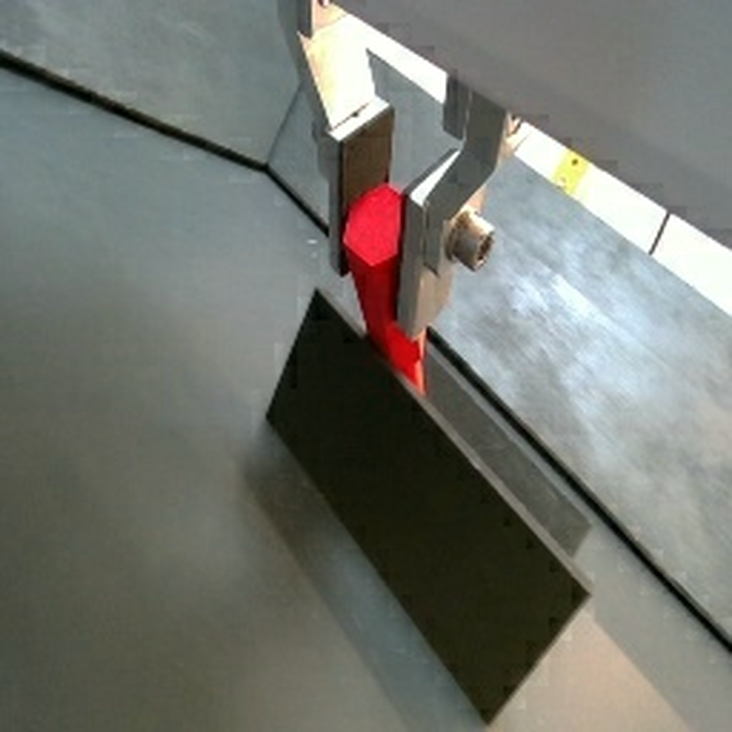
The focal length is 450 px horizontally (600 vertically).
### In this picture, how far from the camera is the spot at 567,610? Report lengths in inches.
5.0 in.

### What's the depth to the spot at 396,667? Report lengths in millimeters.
138 mm.

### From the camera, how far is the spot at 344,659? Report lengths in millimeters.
130 mm.

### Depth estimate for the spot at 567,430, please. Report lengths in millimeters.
356 mm.

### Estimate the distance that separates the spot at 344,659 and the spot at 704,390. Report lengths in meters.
0.370 m.

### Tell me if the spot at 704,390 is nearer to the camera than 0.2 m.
No.

